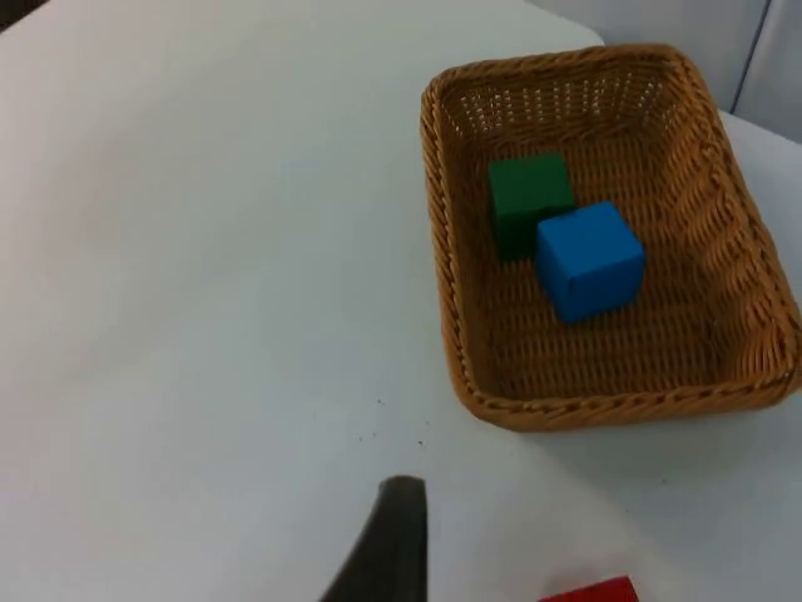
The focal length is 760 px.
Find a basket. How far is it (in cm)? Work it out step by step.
Location: (446, 289)
Edges: (433, 256), (759, 219)
Size in the image = √((759 - 433)² + (256 - 219)²) = 328 px
Physical size ≈ 19.7 cm
Distance = focal length × physical size / size in the image = 760 × 19.7 / 328 = 45.6 cm
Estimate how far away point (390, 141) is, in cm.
62.5
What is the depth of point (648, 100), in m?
0.569
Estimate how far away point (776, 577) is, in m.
0.418
